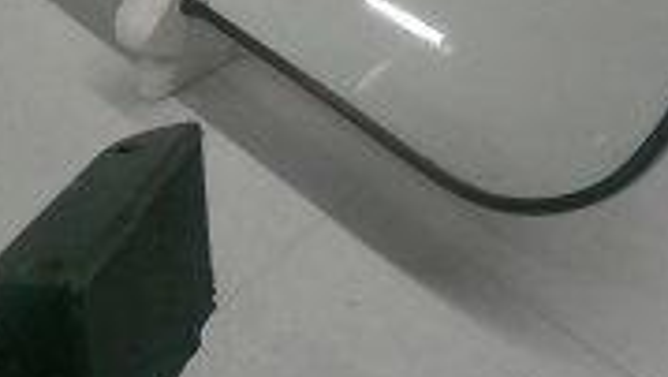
Depth estimate for the spot at x=375, y=177, please. Use inches.
Answer: 7.7 in.
What distance is there between the spot at x=550, y=166 and the spot at x=375, y=177, in inches?
Answer: 2.1 in.
Of the two, the spot at x=128, y=181 and the spot at x=397, y=31, which one is farther back?
Answer: The spot at x=397, y=31.
